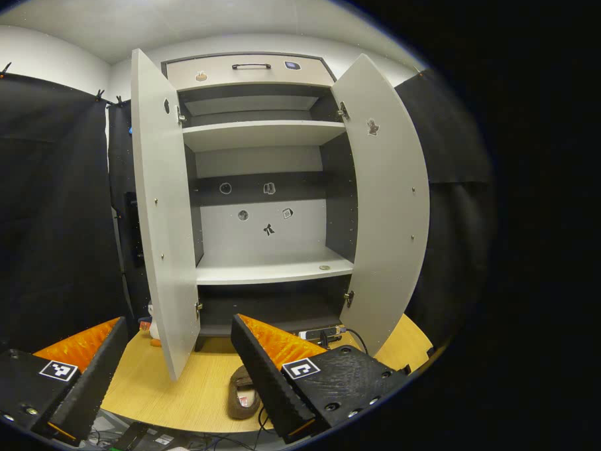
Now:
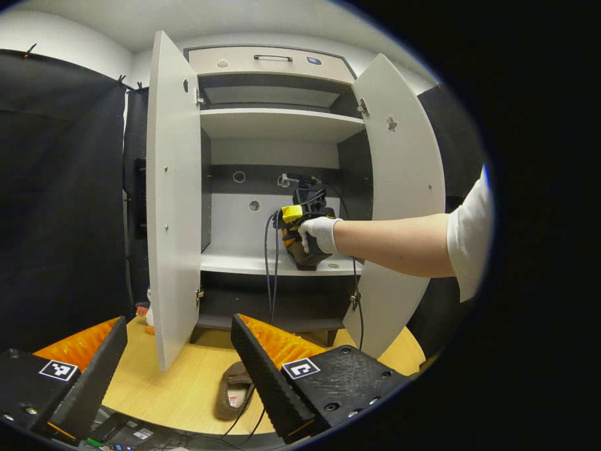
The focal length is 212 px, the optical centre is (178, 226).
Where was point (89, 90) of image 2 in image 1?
[69, 108]
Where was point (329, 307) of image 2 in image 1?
[325, 307]
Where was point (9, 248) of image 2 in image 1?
[8, 275]
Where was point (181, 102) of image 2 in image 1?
[163, 122]
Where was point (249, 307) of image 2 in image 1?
[248, 310]
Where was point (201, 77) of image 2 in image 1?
[180, 93]
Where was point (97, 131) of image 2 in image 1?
[81, 150]
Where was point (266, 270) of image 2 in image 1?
[259, 278]
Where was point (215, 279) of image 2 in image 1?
[212, 290]
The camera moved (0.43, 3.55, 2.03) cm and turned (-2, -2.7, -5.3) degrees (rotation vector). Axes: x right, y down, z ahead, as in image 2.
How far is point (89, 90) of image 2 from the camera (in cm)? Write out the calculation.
Same point in image 1: (69, 108)
Lens distortion: too large to triangulate
Depth ~ 81.8 cm
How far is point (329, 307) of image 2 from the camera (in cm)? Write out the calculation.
Same point in image 1: (325, 307)
Lens distortion: too large to triangulate
Depth ~ 49.4 cm
